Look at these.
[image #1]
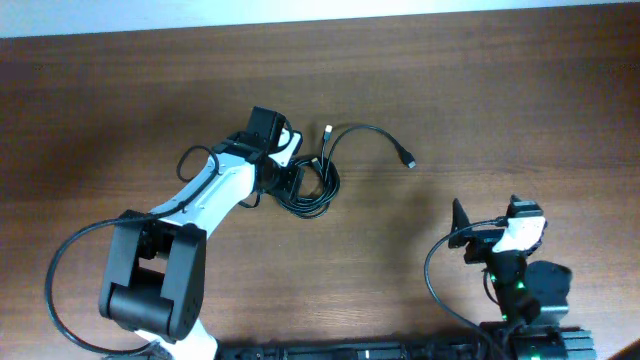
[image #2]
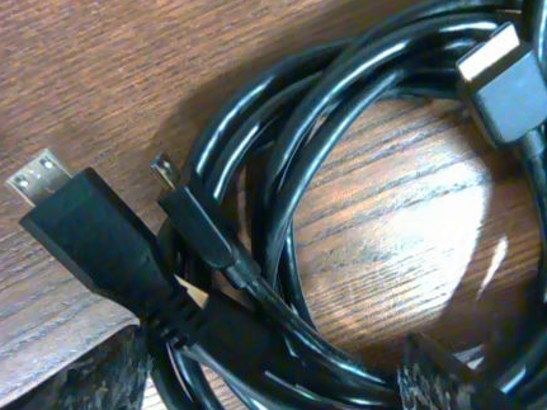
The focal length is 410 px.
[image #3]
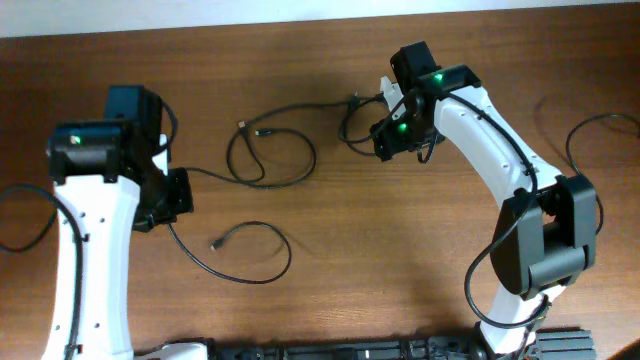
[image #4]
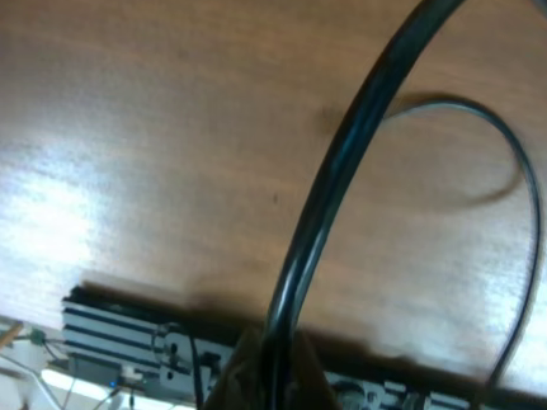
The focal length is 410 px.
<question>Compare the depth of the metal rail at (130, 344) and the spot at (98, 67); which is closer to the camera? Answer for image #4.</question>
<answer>Should be the spot at (98, 67).</answer>
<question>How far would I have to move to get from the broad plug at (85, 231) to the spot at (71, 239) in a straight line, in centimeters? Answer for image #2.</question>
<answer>Close to 0.3 cm.</answer>
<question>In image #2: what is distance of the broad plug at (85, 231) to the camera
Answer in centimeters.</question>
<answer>It's roughly 8.4 cm from the lens.</answer>
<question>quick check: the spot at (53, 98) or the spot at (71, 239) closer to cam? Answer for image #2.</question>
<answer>The spot at (71, 239) is closer to the camera.</answer>
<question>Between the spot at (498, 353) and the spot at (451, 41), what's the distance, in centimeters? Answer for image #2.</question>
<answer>My estimate is 9.4 cm.</answer>
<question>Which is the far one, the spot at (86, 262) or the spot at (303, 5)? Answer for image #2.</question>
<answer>My answer is the spot at (303, 5).</answer>
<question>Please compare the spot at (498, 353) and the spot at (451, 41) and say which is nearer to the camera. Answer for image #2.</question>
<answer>That's the spot at (451, 41).</answer>
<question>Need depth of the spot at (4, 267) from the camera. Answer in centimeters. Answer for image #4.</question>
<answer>Close to 39.5 cm.</answer>
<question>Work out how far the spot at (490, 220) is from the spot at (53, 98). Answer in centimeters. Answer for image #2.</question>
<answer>My estimate is 12.6 cm.</answer>
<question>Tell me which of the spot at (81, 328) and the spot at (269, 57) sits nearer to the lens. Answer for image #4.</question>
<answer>The spot at (269, 57), I think.</answer>
